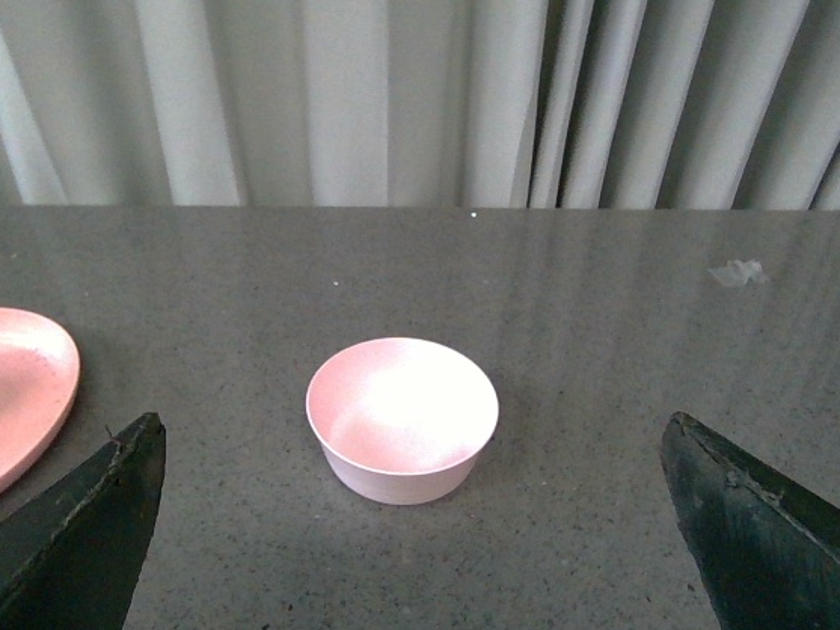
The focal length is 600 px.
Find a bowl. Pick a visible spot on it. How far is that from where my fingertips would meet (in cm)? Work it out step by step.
Where the fingertips would meet: pixel (411, 429), depth ≈ 10.0 cm
Bowl: pixel (401, 421), depth ≈ 42.4 cm
Forward = object depth − fingertip depth = 42.4 − 10.0 = 32.4 cm
Right of the fingertips ≈ 1.9 cm
Down from the fingertips ≈ 6.7 cm
Straight-line distance = √(forward² + right² + down²) = √(32.4² + 1.9² + 6.7²) = 33.1 cm
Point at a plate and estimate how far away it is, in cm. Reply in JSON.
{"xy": [8, 395], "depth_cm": 43.7}
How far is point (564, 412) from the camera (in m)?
0.432
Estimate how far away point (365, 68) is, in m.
0.621
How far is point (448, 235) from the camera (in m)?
0.667
